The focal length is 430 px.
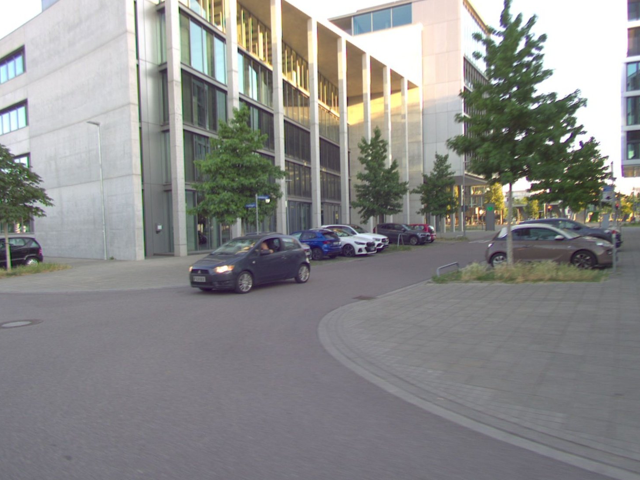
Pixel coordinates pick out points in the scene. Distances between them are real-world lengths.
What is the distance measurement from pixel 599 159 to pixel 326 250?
13549 millimetres

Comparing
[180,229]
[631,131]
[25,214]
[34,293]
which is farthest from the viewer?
[631,131]

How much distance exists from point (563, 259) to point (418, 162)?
41.3 metres

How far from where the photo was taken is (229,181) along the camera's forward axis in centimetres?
1705

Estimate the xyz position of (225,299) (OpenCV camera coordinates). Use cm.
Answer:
(-223, 136, 1017)

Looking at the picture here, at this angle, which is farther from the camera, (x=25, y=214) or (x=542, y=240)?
(x=25, y=214)

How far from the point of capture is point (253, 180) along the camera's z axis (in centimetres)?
1708

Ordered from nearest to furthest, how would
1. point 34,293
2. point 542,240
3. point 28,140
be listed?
point 34,293 < point 542,240 < point 28,140

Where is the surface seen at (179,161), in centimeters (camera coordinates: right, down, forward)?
(-780, -420, 2376)

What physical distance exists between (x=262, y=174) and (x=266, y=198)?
109cm

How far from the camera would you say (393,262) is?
1943cm

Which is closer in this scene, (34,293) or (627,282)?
(627,282)

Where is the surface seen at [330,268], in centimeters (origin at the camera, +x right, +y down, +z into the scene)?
(41, 115, 1818)

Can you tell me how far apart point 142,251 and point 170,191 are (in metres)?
5.17

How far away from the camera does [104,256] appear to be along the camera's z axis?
22722 millimetres

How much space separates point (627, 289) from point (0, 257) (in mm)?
23019

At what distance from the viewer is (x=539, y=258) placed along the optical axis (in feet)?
45.2

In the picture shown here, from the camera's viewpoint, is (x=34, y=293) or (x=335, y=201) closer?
(x=34, y=293)

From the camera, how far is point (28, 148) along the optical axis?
2835 centimetres

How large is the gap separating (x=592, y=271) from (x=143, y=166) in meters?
22.2

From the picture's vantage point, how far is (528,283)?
10.9m

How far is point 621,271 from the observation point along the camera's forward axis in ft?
38.6

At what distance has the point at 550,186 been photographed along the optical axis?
22120mm
